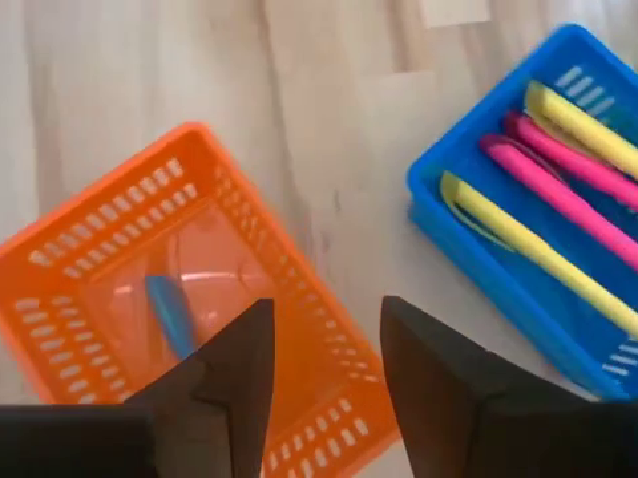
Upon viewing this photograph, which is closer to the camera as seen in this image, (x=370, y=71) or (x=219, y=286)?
(x=219, y=286)

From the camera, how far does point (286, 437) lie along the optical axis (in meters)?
0.21

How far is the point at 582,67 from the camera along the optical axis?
20.7 cm

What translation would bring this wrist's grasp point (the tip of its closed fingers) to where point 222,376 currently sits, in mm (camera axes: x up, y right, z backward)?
(-2, -18, 46)

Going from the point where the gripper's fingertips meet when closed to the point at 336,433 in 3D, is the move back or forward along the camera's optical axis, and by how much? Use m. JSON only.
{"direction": "forward", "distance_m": 0.078}

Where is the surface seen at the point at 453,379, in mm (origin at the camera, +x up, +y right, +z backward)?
(-23, 22, -70)

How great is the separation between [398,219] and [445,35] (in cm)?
11.7

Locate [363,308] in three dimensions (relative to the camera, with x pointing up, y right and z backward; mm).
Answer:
(-37, 23, -229)

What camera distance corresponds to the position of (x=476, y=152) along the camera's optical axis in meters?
0.24

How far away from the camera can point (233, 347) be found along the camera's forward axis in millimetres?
74

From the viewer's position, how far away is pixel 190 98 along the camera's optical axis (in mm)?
239

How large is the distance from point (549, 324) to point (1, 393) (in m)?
0.26

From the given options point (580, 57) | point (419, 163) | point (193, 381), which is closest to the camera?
point (193, 381)

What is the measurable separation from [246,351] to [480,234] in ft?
0.63

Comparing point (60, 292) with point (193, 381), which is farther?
point (60, 292)

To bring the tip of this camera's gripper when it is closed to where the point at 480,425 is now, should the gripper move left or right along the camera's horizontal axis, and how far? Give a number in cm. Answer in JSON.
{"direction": "right", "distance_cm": 1.9}

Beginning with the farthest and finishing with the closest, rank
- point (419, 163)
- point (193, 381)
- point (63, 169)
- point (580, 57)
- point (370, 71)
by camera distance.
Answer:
point (370, 71)
point (63, 169)
point (580, 57)
point (419, 163)
point (193, 381)

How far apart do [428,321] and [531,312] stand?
0.368 feet

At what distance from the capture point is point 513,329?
0.23 meters

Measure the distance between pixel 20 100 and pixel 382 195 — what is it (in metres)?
0.21

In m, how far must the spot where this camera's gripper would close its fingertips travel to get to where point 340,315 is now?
0.06

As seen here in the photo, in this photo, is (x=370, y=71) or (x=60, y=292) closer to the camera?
(x=60, y=292)

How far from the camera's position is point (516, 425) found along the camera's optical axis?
0.06 meters

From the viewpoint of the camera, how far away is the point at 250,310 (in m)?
0.10

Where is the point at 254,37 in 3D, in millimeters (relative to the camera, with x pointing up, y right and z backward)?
(117, -38, -249)

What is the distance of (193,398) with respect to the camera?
0.185 feet

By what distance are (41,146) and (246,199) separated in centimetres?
13.4
